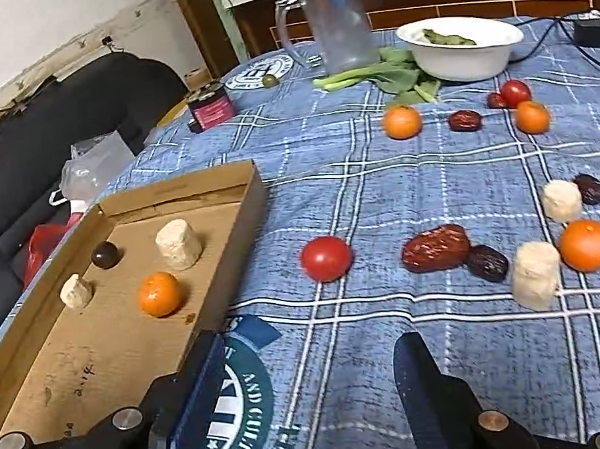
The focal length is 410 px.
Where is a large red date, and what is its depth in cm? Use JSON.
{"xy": [436, 248], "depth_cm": 23.6}
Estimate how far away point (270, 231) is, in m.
0.33
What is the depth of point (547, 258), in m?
0.19
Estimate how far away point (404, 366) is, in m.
0.10
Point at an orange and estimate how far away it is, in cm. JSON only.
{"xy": [585, 246], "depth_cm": 19.4}
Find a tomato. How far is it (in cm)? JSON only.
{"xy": [327, 256], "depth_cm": 26.0}
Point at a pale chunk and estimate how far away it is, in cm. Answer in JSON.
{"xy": [536, 274], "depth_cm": 18.7}
